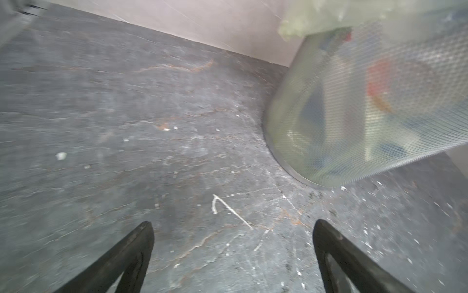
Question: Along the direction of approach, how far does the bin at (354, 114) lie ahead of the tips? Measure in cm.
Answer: approximately 11.9 centimeters

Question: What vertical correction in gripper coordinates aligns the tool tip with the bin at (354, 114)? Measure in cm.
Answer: up 2.6 centimeters

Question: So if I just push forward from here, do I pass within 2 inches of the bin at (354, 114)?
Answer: no

